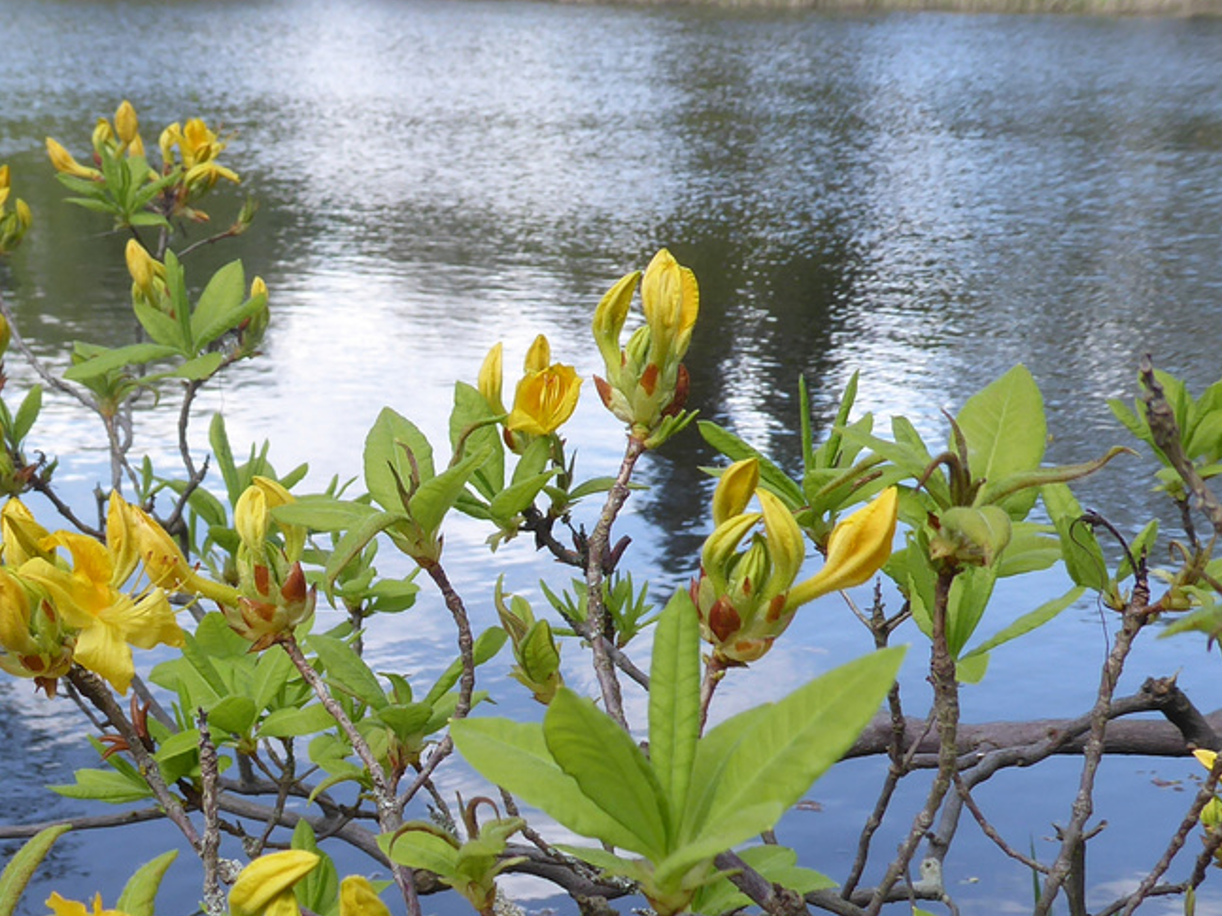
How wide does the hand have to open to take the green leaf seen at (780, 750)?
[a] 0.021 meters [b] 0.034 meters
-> [a] 0.021 meters
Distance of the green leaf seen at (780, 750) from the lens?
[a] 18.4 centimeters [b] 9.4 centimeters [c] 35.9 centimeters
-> [c] 35.9 centimeters
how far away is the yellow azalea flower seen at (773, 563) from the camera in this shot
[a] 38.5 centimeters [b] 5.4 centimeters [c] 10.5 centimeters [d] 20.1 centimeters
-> [a] 38.5 centimeters
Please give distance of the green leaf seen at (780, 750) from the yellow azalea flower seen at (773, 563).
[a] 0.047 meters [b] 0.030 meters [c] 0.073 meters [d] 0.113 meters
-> [a] 0.047 meters
